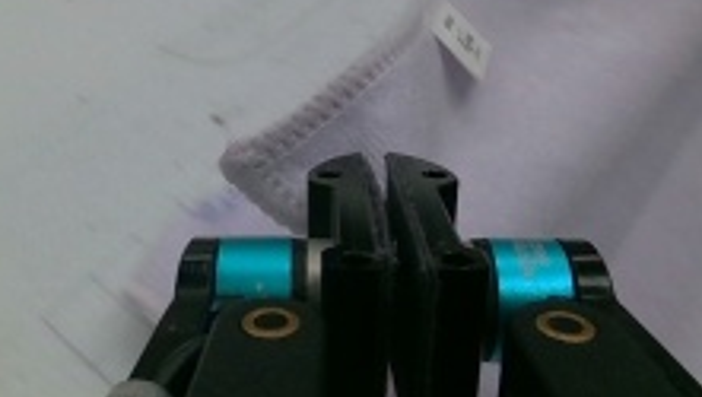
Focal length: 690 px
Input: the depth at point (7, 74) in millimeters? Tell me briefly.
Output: Approximately 280 millimeters.
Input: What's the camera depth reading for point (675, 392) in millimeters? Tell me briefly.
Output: 64 millimeters from the camera.
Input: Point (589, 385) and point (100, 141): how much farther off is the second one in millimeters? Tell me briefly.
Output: Roughly 194 millimeters.
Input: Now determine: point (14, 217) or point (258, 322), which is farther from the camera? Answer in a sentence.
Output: That would be point (14, 217).
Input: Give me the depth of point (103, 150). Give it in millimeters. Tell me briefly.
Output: About 256 millimeters.
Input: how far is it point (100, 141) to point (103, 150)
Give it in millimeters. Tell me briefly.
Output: Close to 5 millimeters.
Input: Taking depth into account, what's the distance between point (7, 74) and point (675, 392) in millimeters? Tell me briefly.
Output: Looks like 286 millimeters.
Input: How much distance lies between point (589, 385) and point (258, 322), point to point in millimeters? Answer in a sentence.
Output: The distance is about 33 millimeters.
